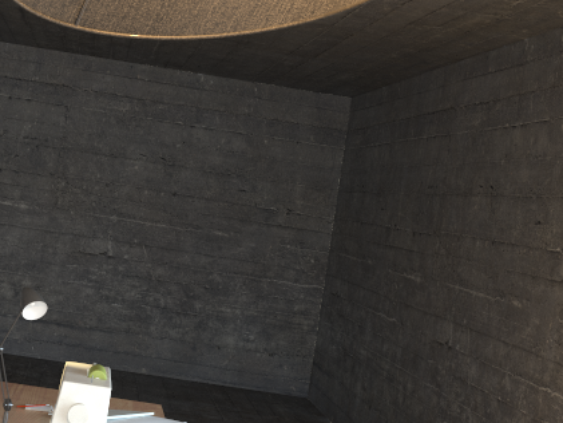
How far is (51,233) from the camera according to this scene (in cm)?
989

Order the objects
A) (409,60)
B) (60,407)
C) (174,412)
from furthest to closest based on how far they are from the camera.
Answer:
(174,412) → (409,60) → (60,407)

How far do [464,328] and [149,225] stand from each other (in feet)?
13.6

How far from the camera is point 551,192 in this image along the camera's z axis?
18.2ft

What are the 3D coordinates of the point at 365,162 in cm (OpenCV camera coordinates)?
(65, -39, 937)

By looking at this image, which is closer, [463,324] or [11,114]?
[463,324]

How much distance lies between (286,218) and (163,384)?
177 cm

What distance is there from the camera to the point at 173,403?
8.85 meters

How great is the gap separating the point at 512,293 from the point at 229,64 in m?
3.90

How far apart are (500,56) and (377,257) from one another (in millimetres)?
2391

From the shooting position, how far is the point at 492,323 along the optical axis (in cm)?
607

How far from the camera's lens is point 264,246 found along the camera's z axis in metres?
10.2

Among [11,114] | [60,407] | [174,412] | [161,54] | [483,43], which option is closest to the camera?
[60,407]

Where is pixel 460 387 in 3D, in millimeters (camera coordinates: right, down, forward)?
(932, 920, 6415)

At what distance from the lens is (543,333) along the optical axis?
214 inches

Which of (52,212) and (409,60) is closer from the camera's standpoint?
(409,60)

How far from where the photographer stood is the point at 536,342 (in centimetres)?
549

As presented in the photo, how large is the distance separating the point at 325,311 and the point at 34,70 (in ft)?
10.5

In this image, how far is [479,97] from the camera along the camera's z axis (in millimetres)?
6793

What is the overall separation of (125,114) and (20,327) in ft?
6.57

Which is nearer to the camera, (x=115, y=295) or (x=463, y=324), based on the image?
(x=463, y=324)

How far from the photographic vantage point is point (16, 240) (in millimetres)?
9840

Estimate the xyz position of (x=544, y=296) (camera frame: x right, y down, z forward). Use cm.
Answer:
(117, 37, 547)
